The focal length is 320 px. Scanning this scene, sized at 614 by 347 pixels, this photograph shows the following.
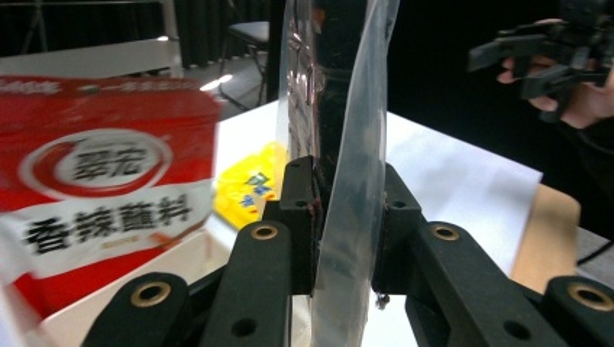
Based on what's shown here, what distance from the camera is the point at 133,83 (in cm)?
21.5

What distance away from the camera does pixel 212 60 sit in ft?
7.85

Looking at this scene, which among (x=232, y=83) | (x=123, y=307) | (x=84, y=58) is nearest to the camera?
(x=123, y=307)

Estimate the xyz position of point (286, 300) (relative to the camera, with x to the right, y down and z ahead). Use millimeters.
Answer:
(-4, 22, 55)

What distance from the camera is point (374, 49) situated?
63 millimetres

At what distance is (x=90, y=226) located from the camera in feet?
0.77

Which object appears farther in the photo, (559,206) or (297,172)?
(559,206)

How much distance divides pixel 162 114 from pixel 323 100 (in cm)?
19.3

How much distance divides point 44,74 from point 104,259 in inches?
63.09

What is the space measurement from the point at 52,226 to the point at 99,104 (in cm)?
9.4

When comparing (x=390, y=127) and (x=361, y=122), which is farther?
(x=390, y=127)

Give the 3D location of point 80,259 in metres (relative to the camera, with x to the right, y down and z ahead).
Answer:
(-0.172, 0.065, 0.237)

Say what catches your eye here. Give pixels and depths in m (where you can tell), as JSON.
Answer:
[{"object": "yellow pouch", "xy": [249, 185], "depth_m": 0.422}, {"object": "red sachet", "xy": [93, 188], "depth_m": 0.227}, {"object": "clear seaweed bag", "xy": [341, 109]}]

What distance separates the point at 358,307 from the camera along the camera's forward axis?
7.9 cm

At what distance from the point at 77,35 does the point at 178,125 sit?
1.84m

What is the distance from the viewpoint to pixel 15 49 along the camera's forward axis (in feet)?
4.62

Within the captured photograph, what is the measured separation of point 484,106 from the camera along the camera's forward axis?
2.749ft

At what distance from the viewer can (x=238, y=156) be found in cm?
49.6
